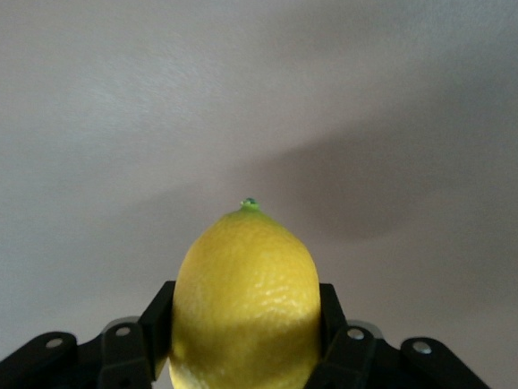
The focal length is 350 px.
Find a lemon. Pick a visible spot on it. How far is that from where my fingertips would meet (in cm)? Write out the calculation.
Where the fingertips would meet: at (248, 309), depth ~ 16.4 cm
Lemon: at (246, 303), depth ~ 11.6 cm
Ahead = object depth - fingertip depth = 11.6 - 16.4 = -4.8 cm
Right of the fingertips ~ 0.2 cm
Down from the fingertips ~ -2.0 cm
Total distance = sqrt(ahead**2 + right**2 + down**2) = sqrt((-4.8)**2 + 0.2**2 + (-2.0)**2) = 5.2 cm
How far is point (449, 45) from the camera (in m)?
0.220
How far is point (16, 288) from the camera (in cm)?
28.9
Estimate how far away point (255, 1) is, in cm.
21.7
